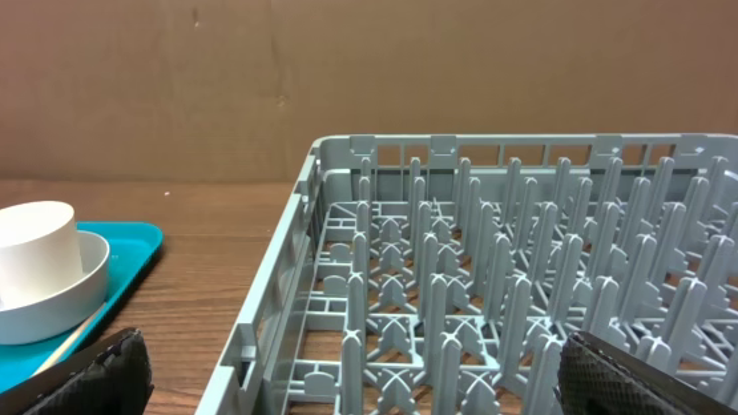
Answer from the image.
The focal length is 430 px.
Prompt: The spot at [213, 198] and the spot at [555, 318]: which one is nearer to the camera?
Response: spot at [555, 318]

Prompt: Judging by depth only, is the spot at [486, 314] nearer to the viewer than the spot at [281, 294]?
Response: No.

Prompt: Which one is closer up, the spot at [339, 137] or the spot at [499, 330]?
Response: spot at [499, 330]

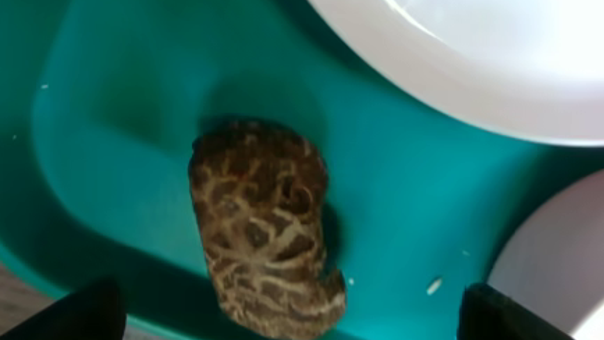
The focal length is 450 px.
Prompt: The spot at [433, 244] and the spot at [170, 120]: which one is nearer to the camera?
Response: spot at [170, 120]

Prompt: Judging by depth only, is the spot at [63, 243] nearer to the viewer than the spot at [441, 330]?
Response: Yes.

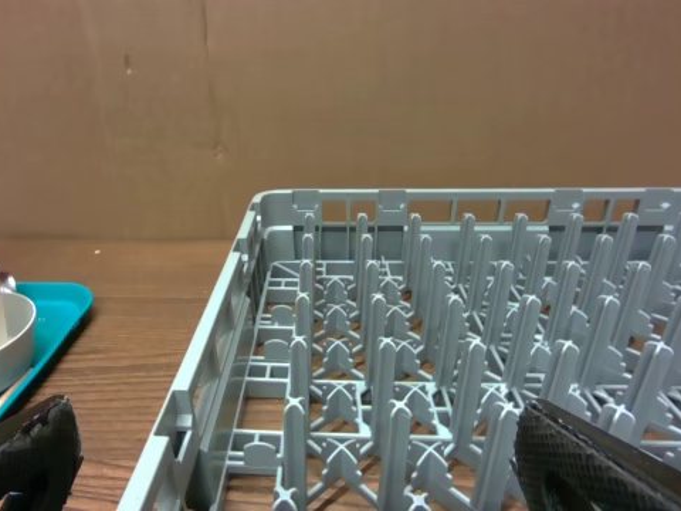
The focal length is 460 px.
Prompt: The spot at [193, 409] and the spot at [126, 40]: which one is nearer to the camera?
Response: spot at [193, 409]

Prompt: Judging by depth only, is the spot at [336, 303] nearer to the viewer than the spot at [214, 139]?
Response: Yes.

